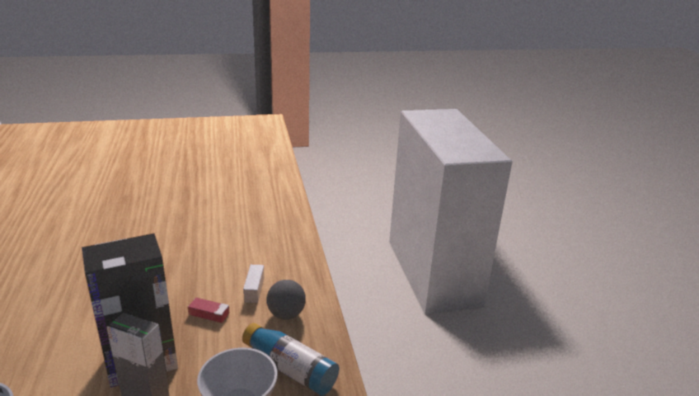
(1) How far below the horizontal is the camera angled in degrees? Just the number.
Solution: 29
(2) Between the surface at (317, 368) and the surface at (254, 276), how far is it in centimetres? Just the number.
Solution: 22.5
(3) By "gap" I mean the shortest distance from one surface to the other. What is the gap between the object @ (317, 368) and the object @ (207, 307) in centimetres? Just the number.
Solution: 6.2
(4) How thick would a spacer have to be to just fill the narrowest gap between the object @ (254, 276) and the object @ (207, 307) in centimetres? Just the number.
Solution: 3.0
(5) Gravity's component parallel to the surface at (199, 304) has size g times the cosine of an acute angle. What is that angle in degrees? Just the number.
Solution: 88
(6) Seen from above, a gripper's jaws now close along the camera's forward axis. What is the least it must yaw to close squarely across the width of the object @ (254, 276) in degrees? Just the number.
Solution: 89
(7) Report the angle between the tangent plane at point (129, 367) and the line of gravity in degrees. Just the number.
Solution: 0
